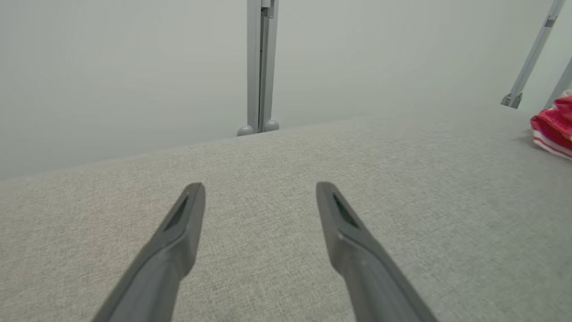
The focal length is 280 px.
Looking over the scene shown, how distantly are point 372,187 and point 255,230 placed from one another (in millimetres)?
122

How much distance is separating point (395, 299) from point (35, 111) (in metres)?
0.66

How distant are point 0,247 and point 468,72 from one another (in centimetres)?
120.6

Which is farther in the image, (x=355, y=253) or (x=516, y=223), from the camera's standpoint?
(x=516, y=223)

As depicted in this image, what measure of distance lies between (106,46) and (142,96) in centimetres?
10.9

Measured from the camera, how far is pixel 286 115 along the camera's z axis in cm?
75.5

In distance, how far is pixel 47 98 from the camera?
1.580 ft

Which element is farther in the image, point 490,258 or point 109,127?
point 109,127

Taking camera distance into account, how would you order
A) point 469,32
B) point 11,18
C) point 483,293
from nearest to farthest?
1. point 483,293
2. point 11,18
3. point 469,32

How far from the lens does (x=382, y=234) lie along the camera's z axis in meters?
0.22

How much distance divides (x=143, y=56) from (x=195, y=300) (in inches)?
20.11

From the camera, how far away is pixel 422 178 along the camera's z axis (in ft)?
0.94

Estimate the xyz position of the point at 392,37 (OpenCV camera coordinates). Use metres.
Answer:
(0.284, -0.330, 0.766)

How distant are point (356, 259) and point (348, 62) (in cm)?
74.7

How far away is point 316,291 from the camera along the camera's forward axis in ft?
0.57

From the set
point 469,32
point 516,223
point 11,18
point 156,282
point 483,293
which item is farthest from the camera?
point 469,32

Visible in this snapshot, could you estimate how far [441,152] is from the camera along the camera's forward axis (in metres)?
0.34

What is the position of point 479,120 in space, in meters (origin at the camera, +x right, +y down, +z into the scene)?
(0.311, -0.065, 0.463)

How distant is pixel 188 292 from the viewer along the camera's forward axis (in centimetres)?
16.5

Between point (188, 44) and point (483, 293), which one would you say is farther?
point (188, 44)

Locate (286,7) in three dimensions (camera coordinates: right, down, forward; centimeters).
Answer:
(0.2, -33.2, 60.8)

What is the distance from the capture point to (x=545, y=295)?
7.14 inches

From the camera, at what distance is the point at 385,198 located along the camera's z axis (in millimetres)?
255
